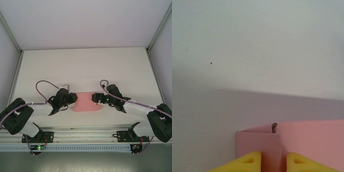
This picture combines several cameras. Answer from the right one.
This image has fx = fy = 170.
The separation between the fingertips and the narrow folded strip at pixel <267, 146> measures 1.1 centimeters.
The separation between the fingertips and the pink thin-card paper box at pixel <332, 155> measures 5.1 centimeters.
